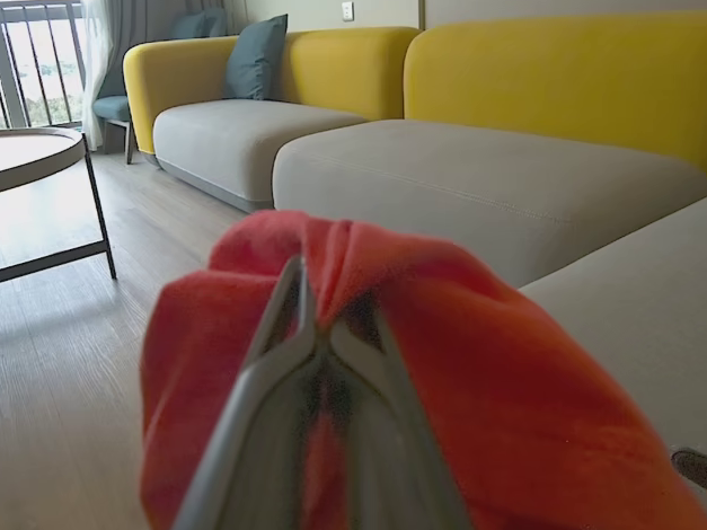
What depth would a depth sensor at the camera report for the teal cushion near (256, 58) in feet?
From the lens, the teal cushion near (256, 58) is about 8.2 feet away.
Point (387, 14) — depth in feet?
The distance between the camera and point (387, 14) comes out to 7.7 feet.
Which is closer: point (144, 97), point (140, 33)?
Of point (144, 97) and point (140, 33), the shallower in depth is point (144, 97).
What's the distance from my viewpoint to point (78, 220) in feet?
From the lens, point (78, 220) is about 6.9 feet away.
Find the depth of point (468, 107). Use feet.
Seen from the camera, point (468, 107) lies at a depth of 5.7 feet.
Which is nearest the camera out of point (358, 194) and point (367, 77)?
Of point (367, 77) and point (358, 194), the one nearer the lens is point (358, 194).
